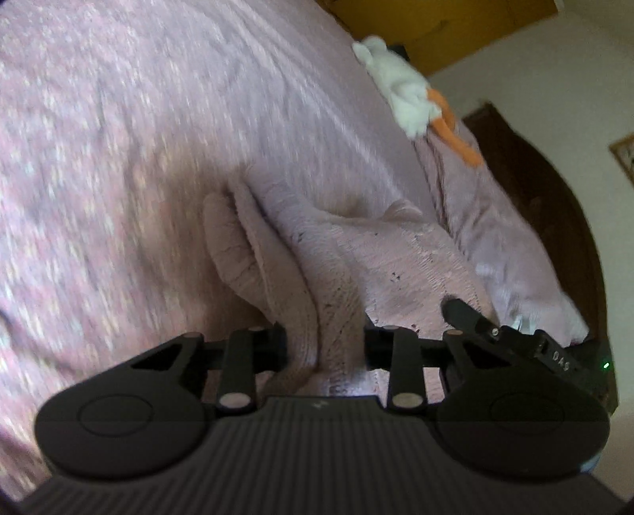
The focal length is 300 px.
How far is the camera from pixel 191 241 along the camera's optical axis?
19.2 centimetres

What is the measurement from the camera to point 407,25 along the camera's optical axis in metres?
2.072

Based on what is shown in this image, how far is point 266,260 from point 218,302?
66 mm

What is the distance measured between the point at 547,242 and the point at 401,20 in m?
2.211

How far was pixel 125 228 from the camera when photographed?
15.4 centimetres

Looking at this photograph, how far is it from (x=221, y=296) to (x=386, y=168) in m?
0.509

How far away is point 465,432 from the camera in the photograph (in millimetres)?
46

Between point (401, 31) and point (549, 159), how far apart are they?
5.749 ft

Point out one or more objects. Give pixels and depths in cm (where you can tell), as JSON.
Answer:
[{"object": "white plush toy", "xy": [400, 91], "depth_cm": 94.8}, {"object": "pink knit", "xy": [357, 254]}, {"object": "bed", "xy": [119, 139], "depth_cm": 16.5}]

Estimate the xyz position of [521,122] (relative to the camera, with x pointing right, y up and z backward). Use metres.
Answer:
(1.408, 0.869, -1.609)

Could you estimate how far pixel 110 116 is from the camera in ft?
0.530

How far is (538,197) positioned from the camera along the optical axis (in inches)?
52.49

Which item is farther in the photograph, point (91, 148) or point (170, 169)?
point (170, 169)

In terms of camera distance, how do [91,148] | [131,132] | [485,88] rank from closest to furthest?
[91,148]
[131,132]
[485,88]

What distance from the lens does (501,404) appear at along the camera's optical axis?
5.1cm

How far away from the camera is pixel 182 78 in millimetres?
235

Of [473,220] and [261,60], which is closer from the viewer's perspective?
[261,60]

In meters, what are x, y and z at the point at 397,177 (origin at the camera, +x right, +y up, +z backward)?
(0.170, 0.153, -0.644)
